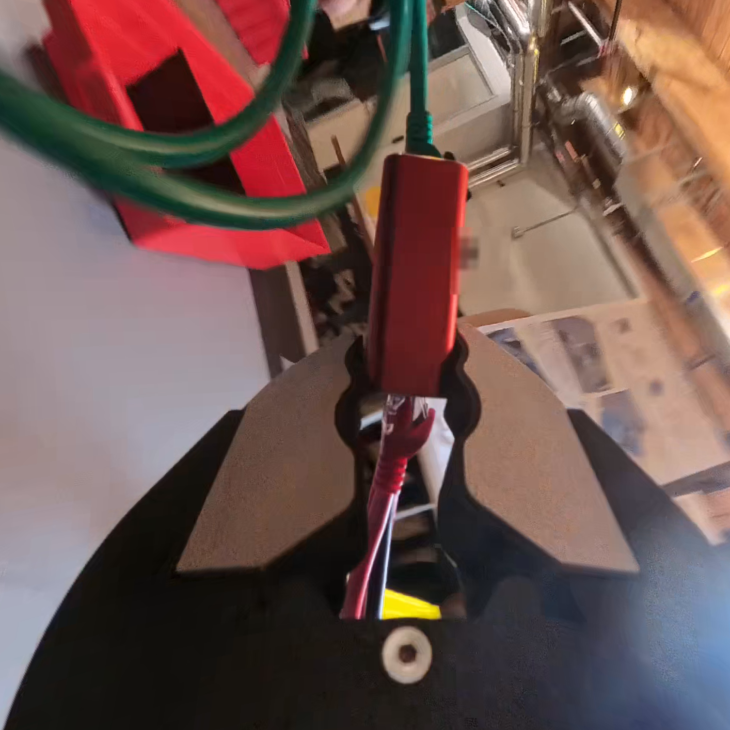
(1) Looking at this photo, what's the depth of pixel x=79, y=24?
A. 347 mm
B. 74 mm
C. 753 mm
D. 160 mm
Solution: A
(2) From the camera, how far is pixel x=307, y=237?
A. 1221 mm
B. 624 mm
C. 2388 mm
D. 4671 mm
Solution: B
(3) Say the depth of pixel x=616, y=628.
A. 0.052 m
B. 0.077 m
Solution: A
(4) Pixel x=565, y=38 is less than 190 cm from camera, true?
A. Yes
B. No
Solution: B
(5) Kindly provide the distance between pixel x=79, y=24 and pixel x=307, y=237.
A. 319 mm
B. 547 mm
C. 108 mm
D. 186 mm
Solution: A
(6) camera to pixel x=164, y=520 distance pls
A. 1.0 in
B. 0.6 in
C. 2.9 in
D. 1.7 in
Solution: C
